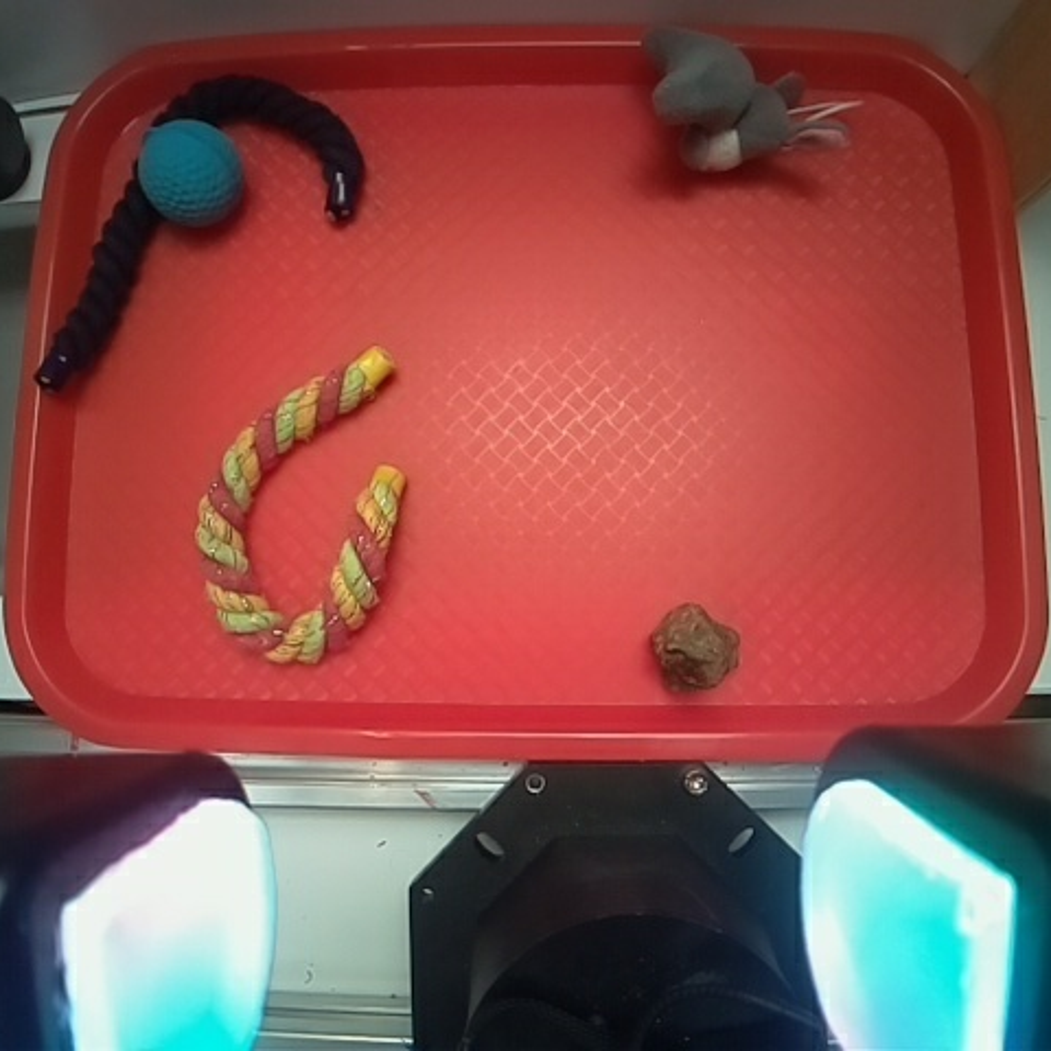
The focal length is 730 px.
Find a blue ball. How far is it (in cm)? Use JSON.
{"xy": [191, 165], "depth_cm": 28.3}
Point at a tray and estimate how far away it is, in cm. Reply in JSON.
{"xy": [736, 393], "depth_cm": 29.8}
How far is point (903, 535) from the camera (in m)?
0.290
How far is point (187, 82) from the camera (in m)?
0.311
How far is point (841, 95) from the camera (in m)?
0.311
